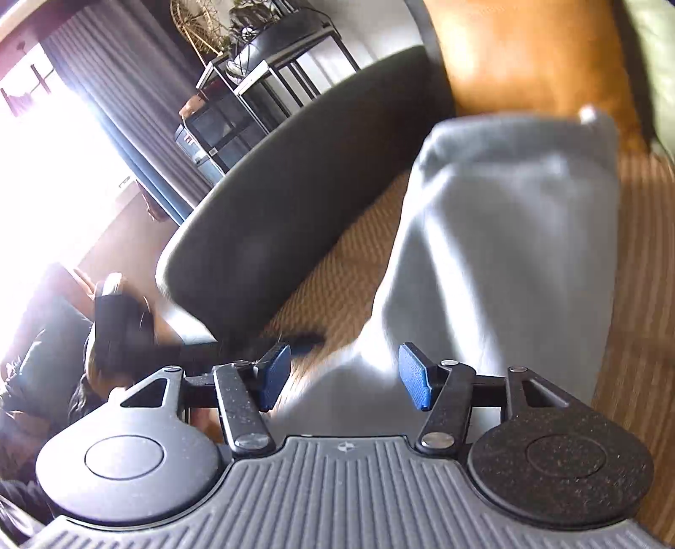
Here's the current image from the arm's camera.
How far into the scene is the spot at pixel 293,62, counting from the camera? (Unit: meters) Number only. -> 1.101
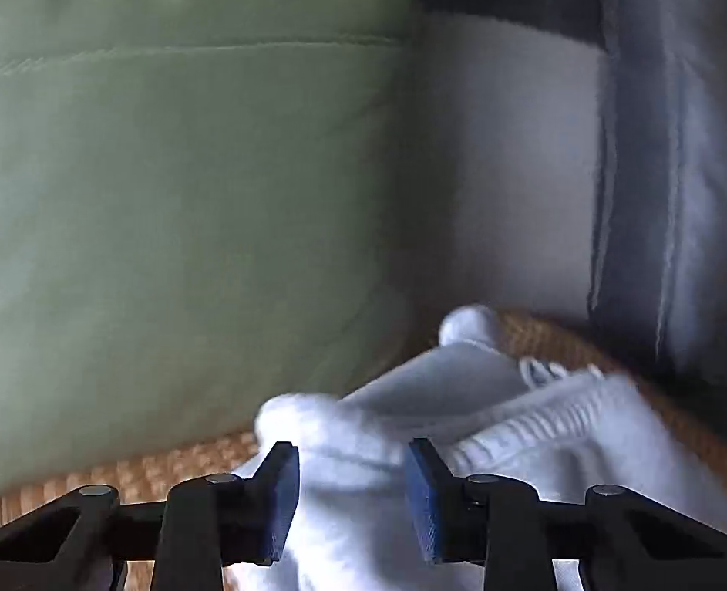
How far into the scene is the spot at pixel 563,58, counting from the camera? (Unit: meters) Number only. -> 0.588
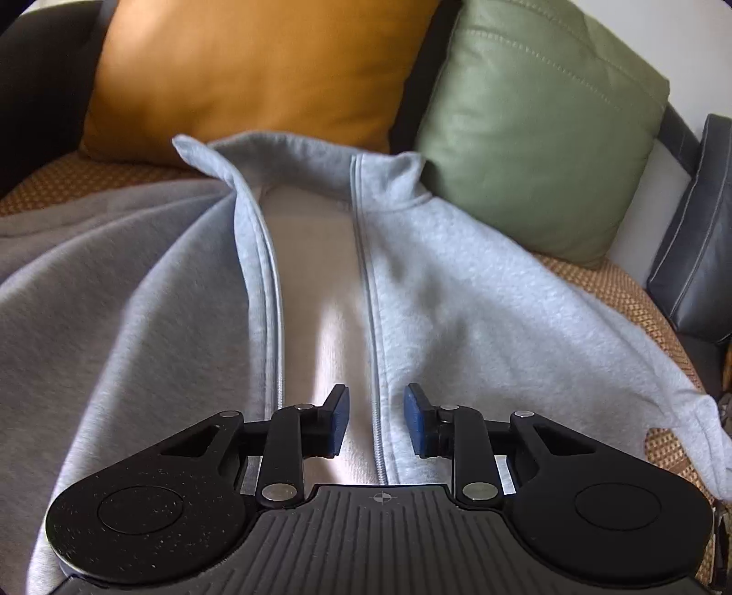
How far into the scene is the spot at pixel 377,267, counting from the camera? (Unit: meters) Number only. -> 0.268
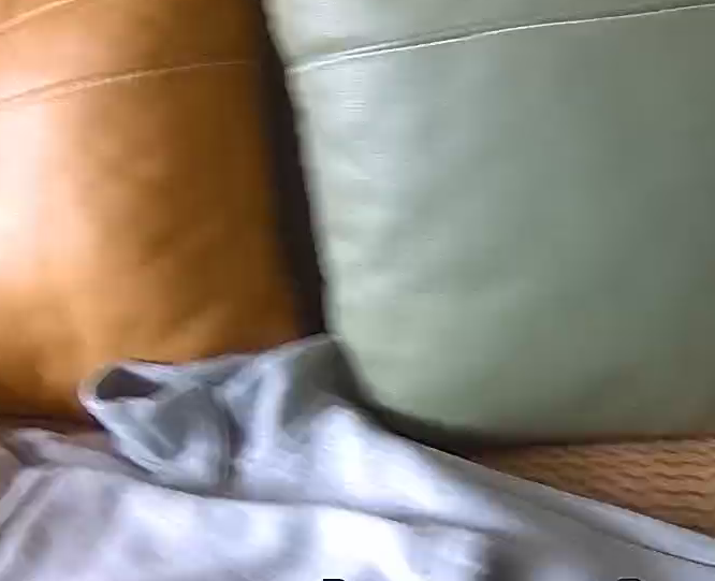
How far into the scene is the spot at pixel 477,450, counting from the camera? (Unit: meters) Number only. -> 0.514
